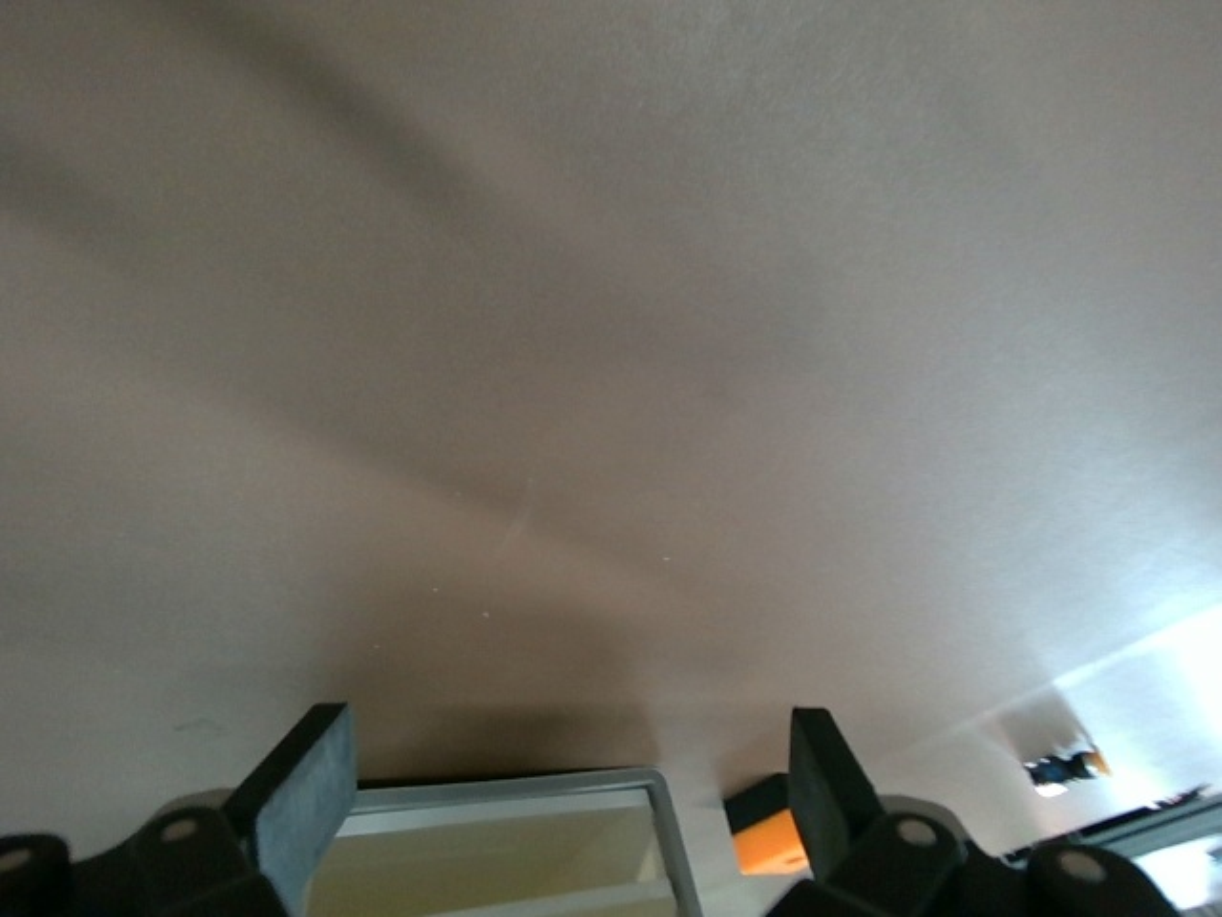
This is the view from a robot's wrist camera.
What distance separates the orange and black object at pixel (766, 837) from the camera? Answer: 26 in
